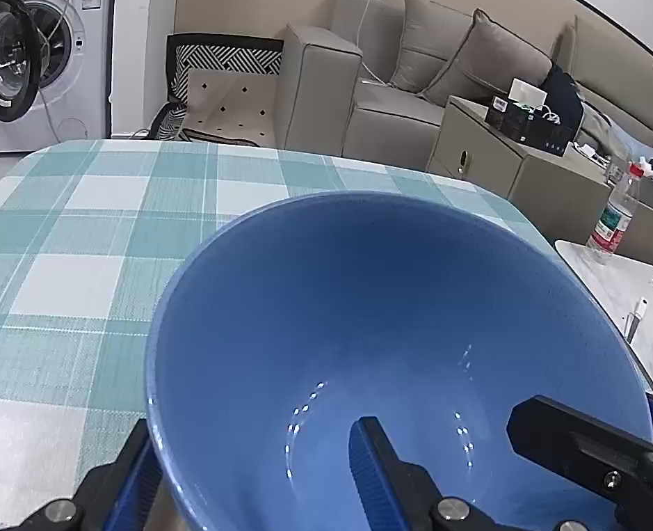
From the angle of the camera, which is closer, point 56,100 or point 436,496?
point 436,496

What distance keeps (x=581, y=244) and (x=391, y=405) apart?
0.95 m

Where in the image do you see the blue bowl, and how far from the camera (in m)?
[375,355], 0.199 m

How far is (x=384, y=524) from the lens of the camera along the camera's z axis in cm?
8.3

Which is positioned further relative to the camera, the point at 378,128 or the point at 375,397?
the point at 378,128

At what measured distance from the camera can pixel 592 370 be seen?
149 millimetres

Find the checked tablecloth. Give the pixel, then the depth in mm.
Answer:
(41, 299), 251 mm

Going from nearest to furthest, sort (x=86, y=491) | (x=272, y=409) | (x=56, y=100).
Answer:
(x=86, y=491)
(x=272, y=409)
(x=56, y=100)

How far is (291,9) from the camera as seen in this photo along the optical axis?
1710 millimetres

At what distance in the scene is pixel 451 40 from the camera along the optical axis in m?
1.56

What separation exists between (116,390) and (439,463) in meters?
0.18

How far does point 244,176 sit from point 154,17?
1.28 m

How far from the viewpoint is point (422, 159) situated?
139.3 centimetres

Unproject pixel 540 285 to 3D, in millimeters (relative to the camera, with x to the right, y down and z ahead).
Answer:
(97, 6, 176)

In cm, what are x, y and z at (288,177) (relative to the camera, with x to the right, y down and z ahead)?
(-4.3, -10.3, 49.0)

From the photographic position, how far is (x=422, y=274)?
0.20 metres

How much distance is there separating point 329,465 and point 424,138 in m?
1.32

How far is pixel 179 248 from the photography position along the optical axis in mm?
335

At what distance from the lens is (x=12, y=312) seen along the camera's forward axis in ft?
0.77
